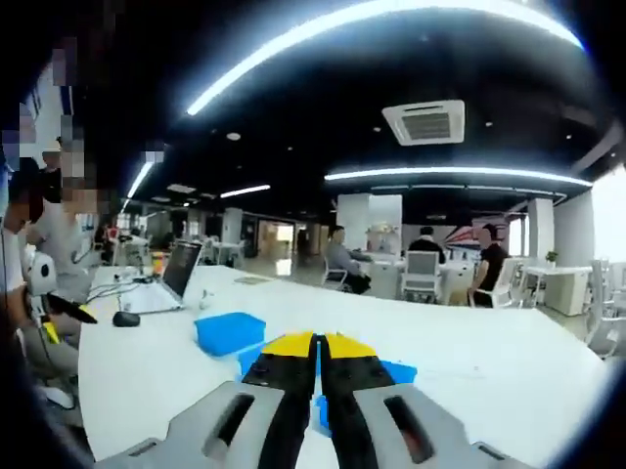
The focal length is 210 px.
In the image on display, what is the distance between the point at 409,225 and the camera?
4330 millimetres

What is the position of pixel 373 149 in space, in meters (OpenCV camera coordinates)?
(0.889, -1.374, 3.014)

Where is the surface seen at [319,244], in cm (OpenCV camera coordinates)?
(4.5, 18.4, 445.4)

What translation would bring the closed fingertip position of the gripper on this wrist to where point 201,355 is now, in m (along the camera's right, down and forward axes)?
(-0.274, 0.214, 0.229)

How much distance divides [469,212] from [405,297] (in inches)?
117.86

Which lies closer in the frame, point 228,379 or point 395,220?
point 228,379

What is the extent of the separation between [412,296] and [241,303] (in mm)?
2318

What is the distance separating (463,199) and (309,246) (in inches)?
148.38

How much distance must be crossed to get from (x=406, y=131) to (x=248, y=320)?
255.1 cm

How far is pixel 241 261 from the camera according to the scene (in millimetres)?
4586

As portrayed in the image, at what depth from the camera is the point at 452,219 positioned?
3.98m

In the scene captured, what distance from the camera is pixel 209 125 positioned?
2.49m

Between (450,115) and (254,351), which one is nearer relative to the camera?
(254,351)

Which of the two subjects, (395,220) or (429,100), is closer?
(429,100)

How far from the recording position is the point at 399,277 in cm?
291.3

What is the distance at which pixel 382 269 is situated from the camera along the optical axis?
9.989 feet

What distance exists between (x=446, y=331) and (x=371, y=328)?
26.5cm

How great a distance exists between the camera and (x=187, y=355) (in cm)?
34.0

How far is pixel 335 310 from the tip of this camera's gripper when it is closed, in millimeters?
722

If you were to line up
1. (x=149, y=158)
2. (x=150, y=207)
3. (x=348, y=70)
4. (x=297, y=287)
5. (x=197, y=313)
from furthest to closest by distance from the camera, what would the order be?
(x=150, y=207), (x=149, y=158), (x=348, y=70), (x=297, y=287), (x=197, y=313)

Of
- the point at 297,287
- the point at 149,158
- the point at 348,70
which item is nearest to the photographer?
the point at 297,287

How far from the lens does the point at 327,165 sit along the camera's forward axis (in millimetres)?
3826

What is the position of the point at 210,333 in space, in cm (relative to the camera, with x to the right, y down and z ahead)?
(-24.3, 22.3, 39.0)

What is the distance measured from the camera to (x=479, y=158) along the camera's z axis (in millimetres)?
2433

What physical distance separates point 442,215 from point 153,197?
7396 millimetres

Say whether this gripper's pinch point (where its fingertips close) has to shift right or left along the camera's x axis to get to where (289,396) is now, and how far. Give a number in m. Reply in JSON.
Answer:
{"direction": "left", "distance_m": 0.021}

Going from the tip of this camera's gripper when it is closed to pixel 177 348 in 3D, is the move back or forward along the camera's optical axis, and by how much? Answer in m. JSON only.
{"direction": "forward", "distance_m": 0.225}
